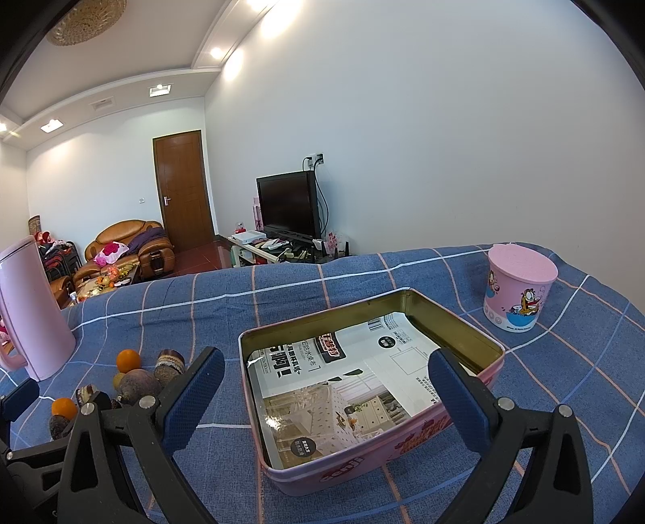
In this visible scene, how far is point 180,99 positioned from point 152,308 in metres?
4.72

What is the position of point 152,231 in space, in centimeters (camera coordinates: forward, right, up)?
(285.2, -245.6, 65.6)

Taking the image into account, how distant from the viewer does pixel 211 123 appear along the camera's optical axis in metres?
3.11

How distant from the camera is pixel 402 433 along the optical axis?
0.12 meters

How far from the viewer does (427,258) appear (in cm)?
33.6

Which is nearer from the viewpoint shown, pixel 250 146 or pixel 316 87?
pixel 316 87

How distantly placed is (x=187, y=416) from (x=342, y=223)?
5.089ft

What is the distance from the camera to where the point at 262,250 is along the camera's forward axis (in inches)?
71.18

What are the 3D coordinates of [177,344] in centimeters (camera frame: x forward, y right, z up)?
(27.2, -19.0, -8.6)

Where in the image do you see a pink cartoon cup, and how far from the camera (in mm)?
(520, 286), 216 mm

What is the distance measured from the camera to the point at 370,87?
1.04 m

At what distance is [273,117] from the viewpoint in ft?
5.92

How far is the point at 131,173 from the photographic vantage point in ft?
9.28

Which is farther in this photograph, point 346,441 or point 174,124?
point 174,124

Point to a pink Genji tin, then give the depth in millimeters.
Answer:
(363, 455), 117 millimeters

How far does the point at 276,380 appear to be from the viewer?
22.4 cm

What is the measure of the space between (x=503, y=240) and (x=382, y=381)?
93.6 cm

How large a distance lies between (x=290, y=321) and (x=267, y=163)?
2.21 m

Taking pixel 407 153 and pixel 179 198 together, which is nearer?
pixel 407 153
